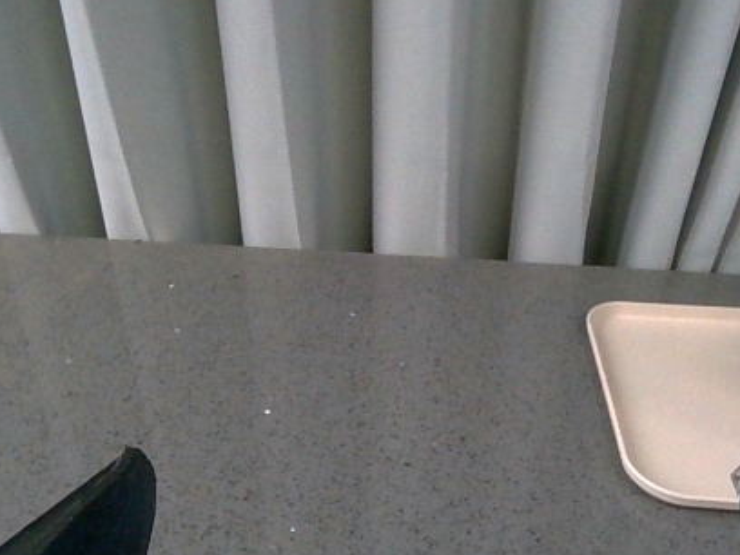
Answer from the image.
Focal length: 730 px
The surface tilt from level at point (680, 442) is 0 deg.
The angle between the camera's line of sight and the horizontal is 27 deg.
